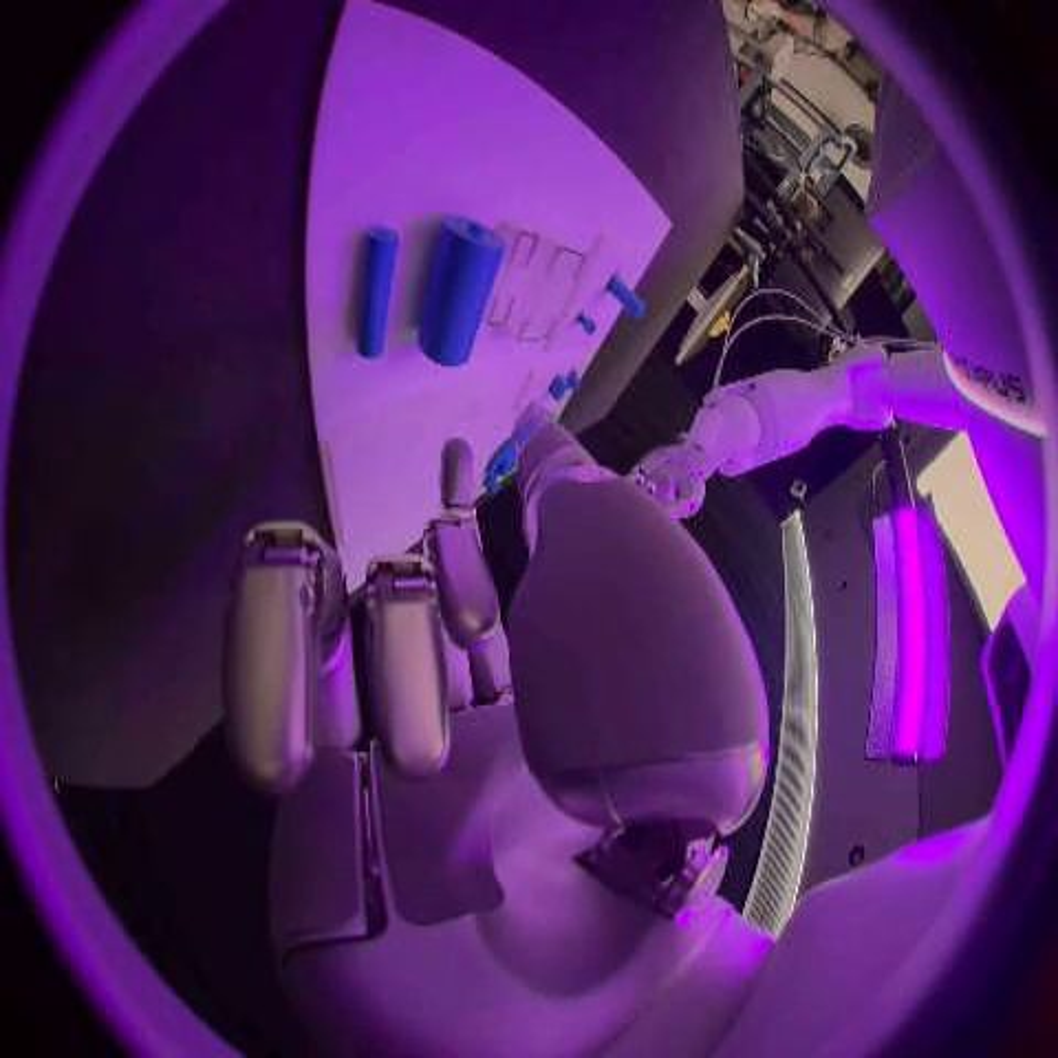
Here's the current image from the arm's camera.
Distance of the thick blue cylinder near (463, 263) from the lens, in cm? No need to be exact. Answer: 11 cm
